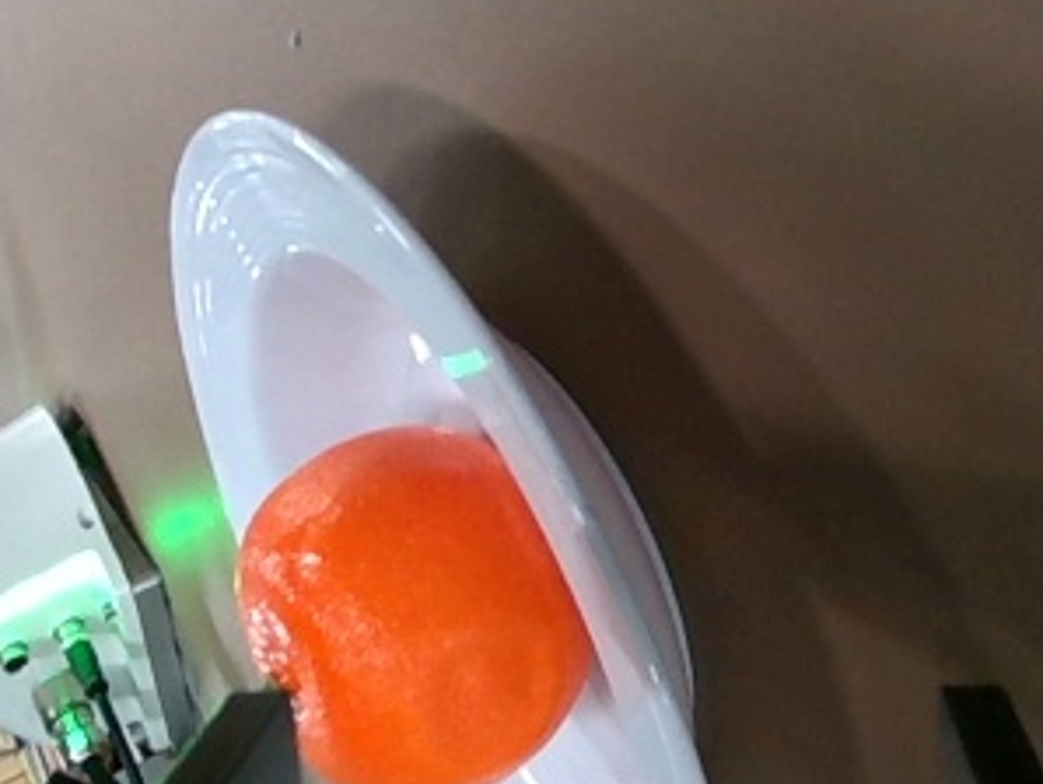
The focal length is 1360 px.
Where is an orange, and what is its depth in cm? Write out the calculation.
Location: (407, 607)
Edges: (327, 451), (493, 783)
Apparent size = sqrt((493 - 327)^2 + (783 - 451)^2) = 371 px
Actual size ≈ 7.0 cm
Depth = focal length * actual size / apparent size = 1360 * 7.0 / 371 = 25.7 cm
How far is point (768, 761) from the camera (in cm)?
24.2
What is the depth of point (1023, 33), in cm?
14.5
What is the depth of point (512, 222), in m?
0.25
